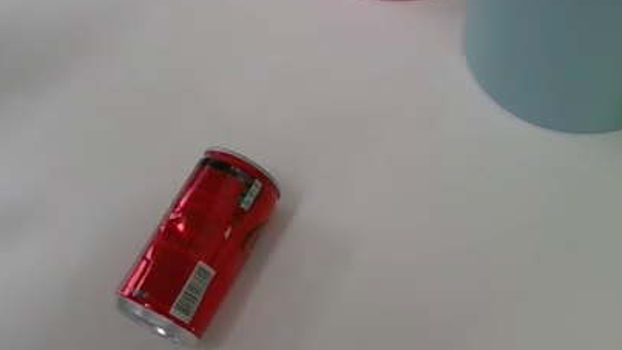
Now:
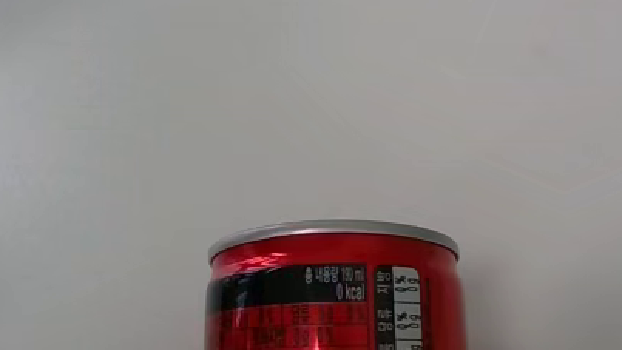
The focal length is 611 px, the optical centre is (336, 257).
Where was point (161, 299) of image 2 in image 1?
[128, 196]
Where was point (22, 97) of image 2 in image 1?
[54, 120]
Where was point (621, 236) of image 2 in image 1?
[314, 151]
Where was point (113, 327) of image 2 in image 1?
[108, 209]
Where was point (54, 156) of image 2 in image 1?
[73, 144]
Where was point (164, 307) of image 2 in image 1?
[129, 199]
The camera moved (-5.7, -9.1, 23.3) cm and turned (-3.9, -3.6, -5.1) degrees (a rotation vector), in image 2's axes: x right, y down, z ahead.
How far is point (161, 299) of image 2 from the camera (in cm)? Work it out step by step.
In image 1: (128, 196)
Lens distortion: small
Without the rotation = (128, 196) rotated by (3.9, 3.6, 5.1) degrees = (176, 139)
Parallax in y = 139 - 299 = -160 px
Pixels from centre = 139 - 257 = -118 px
Depth = (focal length * move down - pixels from centre * move ahead) / parallax = (611 * (-9.1) - (-118) * 23.3) / (-160) = (-5560.1 - (-2749.4)) / (-160) = -2810.7 / (-160) = 17.6 cm
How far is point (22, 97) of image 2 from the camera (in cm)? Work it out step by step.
In image 1: (54, 120)
Lens distortion: small
Without the rotation = (54, 120) rotated by (3.9, 3.6, 5.1) degrees = (109, 57)
Parallax in x = 109 - 22 = 87 px
Pixels from centre = 109 - 336 = -227 px
Depth = (focal length * move right - pixels from centre * move ahead) / parallax = (611 * (-5.7) - (-227) * 23.3) / 87 = (-3482.7 - (-5289.1)) / 87 = 1806.4 / 87 = 20.8 cm
